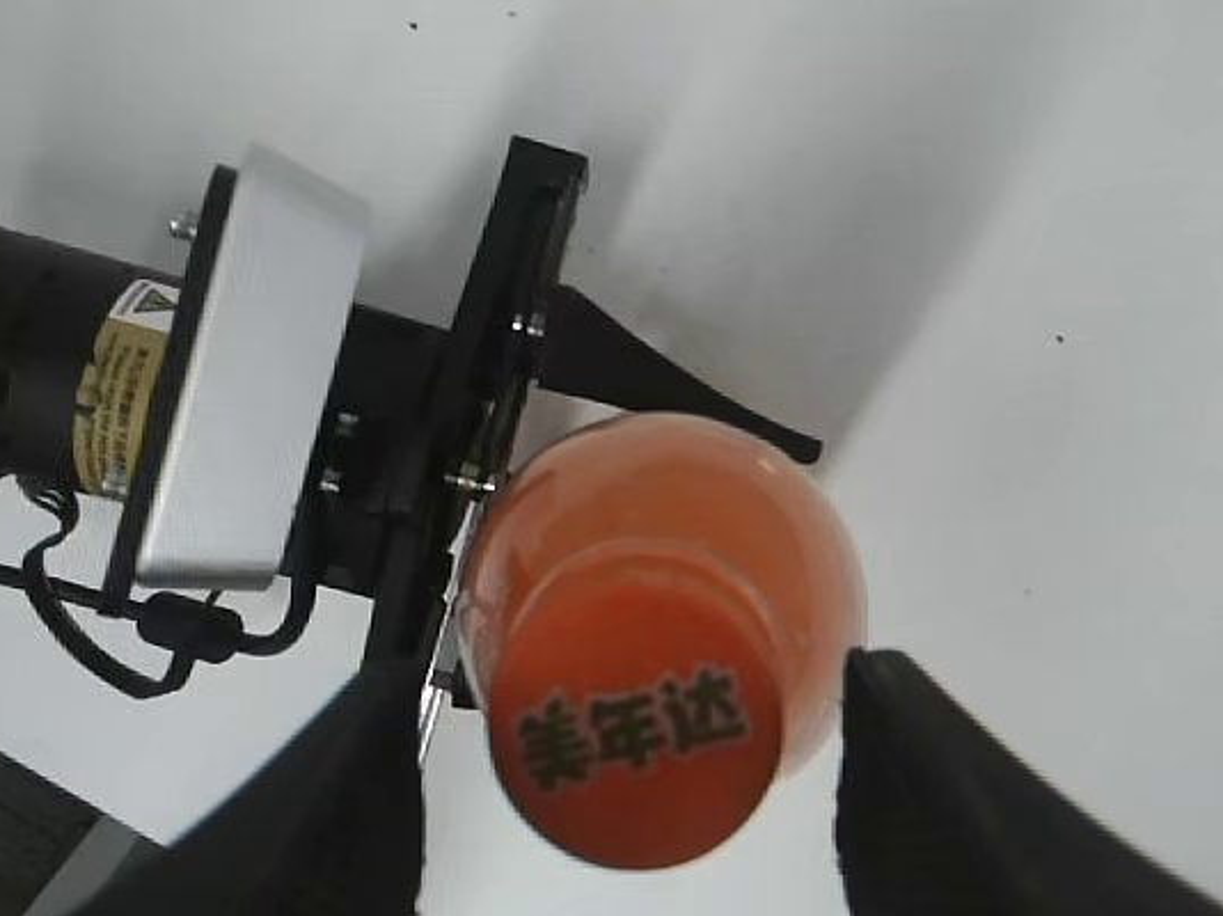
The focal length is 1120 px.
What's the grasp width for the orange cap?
About 1.1 inches, judging by the image.
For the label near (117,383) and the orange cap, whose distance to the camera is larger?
Farther: the label
